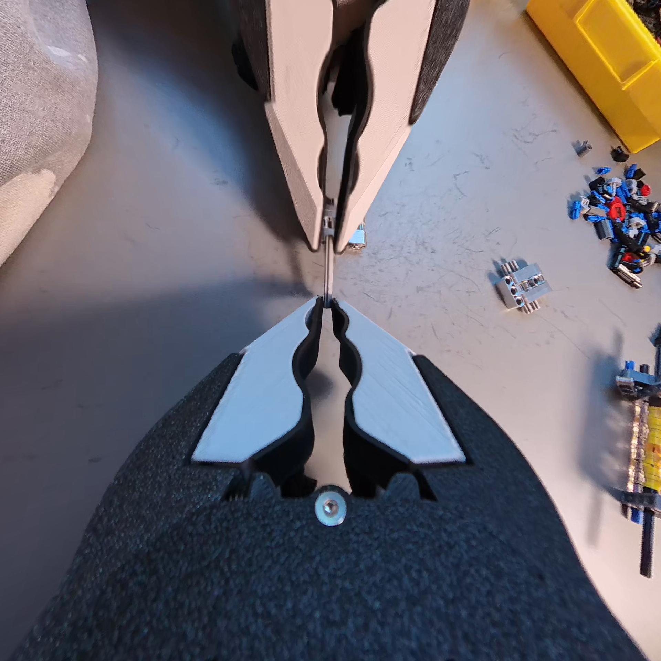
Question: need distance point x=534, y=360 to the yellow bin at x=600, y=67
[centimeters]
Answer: About 29.1 cm.

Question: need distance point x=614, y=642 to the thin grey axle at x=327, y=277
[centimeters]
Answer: About 14.2 cm.

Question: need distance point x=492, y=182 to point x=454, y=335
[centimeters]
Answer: About 13.6 cm.

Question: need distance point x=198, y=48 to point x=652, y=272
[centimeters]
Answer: About 39.9 cm.

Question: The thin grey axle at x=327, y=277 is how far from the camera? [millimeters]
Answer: About 153 mm.

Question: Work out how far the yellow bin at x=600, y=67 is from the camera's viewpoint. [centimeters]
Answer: About 25.6 cm.

